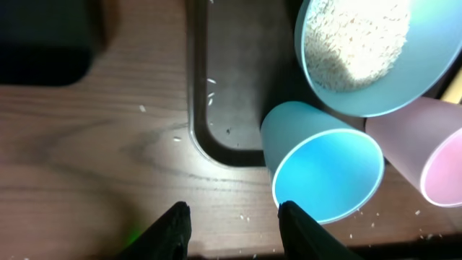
<question>My camera shows the pale blue bowl @ (x=432, y=47); should I move up or down in this frame to point straight at it? Answer in a sentence.</question>
<answer>To aim directly at the pale blue bowl @ (x=432, y=47), the end effector must shift, in its own camera frame, up.</answer>
<question>My camera shows the black tray @ (x=241, y=53); should I move up or down in this frame to point straight at it? Answer in a sentence.</question>
<answer>To aim directly at the black tray @ (x=241, y=53), the end effector must shift, in its own camera frame, up.</answer>
<question>For the black tray @ (x=241, y=53), what's the left/right correction for the gripper? Answer in a sentence.</question>
<answer>Laterally, the black tray @ (x=241, y=53) lies away from the gripper tips by 0.3 in to the right.</answer>
<question>In the approach direction, what's the distance between the fingertips and the black tray @ (x=241, y=53)? Answer in a sentence.</question>
<answer>Moving straight along its axis, the tool tip reaches the level of the black tray @ (x=241, y=53) after 5.1 in.</answer>
<question>So is the pale blue bowl @ (x=432, y=47) left of the fingers, or right of them? Answer in a sentence.</question>
<answer>Relative to the gripper, the pale blue bowl @ (x=432, y=47) is on the right.</answer>
